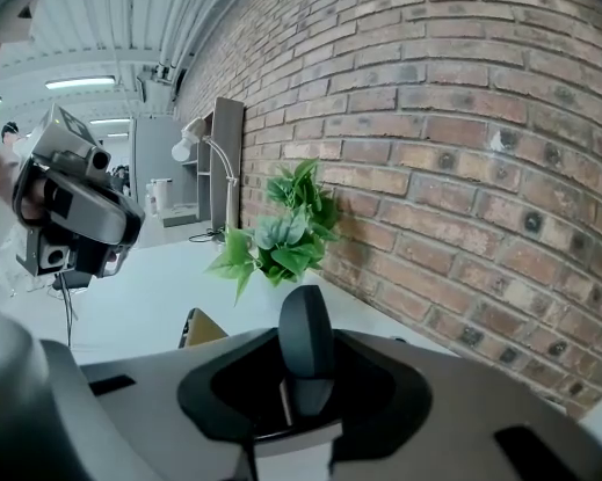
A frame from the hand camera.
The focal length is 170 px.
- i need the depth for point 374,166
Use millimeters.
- Close to 342 millimeters.
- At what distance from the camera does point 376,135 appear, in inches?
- Looks like 12.7 inches.
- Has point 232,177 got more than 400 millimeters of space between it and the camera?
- Yep.
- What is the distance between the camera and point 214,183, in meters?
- Maybe 0.703 meters.
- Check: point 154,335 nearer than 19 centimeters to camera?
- Nope.
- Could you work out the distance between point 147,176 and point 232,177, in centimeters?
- The distance is about 150.4 centimeters.
